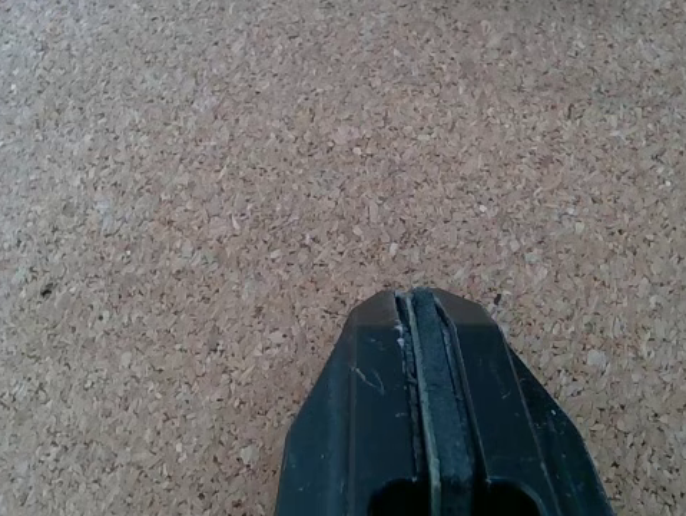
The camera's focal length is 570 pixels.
(1) I need to know if the surface at 262,205 is closer than 0.2 m to the camera.
1: No
2: Yes
Solution: 2
(2) the surface at 123,65 further from lens than the surface at 672,204
1: Yes
2: No
Solution: 1
(3) What's the depth to the surface at 499,159?
1: 0.117 m
2: 0.210 m
3: 0.378 m
4: 0.065 m
Solution: 1
(4) What distance is the surface at 599,189 from the camera at?
1: 0.111 m
2: 0.054 m
Solution: 1
(5) Depth estimate for the surface at 312,199, please.
1: 0.080 m
2: 0.054 m
3: 0.036 m
4: 0.119 m
Solution: 4
